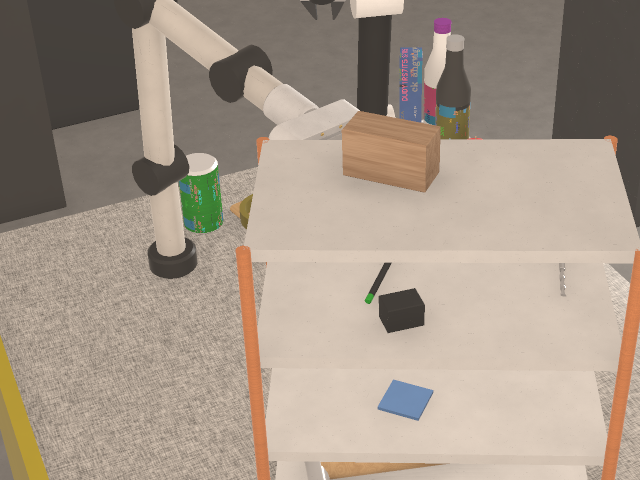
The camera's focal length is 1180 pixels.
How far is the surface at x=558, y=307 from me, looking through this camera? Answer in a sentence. The camera is separated from the surface at x=558, y=307 by 4.2 feet.
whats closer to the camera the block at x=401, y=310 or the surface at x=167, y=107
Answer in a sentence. Of the block at x=401, y=310 and the surface at x=167, y=107, nearest the camera position is the block at x=401, y=310.
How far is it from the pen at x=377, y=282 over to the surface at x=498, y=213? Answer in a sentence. The distance of the pen at x=377, y=282 from the surface at x=498, y=213 is about 0.6 feet.
